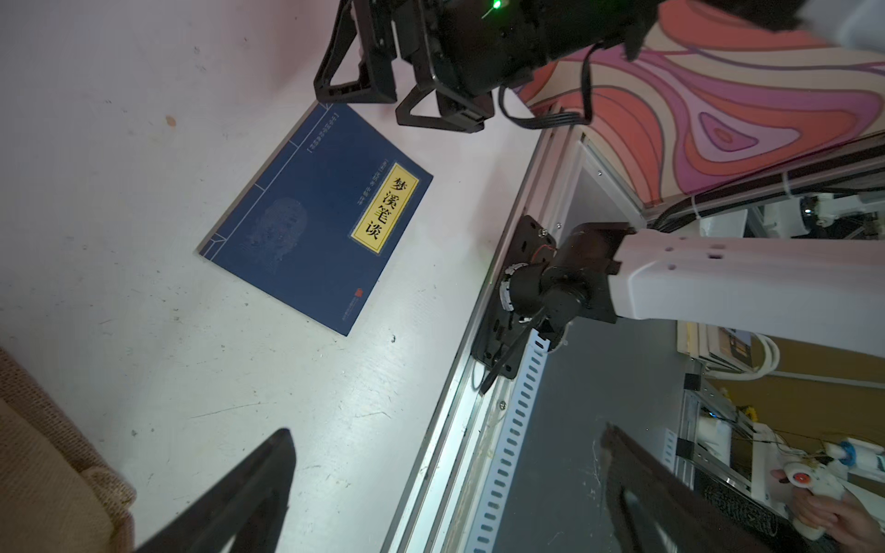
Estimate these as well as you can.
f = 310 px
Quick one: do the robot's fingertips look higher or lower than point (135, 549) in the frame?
higher

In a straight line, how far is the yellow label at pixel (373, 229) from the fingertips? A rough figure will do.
25cm

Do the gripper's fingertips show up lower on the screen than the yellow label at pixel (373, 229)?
yes

